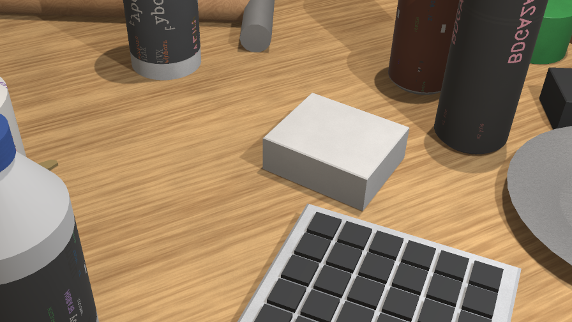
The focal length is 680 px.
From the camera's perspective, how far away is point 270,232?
41.8 centimetres

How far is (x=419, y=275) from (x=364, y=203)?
0.072 m

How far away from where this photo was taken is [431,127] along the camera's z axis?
1.664ft

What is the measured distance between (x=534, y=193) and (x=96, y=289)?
27.6 centimetres

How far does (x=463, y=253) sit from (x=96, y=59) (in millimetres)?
344

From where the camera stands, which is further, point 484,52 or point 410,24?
point 410,24

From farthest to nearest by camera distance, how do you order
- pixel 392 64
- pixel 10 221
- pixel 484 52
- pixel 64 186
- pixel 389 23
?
pixel 389 23
pixel 392 64
pixel 484 52
pixel 64 186
pixel 10 221

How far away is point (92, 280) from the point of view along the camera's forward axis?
38.4cm

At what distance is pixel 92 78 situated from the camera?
0.546 metres

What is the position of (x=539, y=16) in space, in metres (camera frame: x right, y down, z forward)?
(0.156, -0.089, 0.419)

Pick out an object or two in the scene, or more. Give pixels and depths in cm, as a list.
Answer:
- box [335,149]: 43.8 cm

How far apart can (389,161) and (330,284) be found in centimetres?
11.3

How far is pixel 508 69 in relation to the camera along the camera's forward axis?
0.435m

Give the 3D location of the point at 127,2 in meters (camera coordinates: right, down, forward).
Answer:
(-0.120, -0.120, 0.515)

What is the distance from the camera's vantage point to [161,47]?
52.8cm

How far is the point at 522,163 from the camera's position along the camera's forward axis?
455 mm

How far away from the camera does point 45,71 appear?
553 millimetres

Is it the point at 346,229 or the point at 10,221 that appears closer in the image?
the point at 10,221
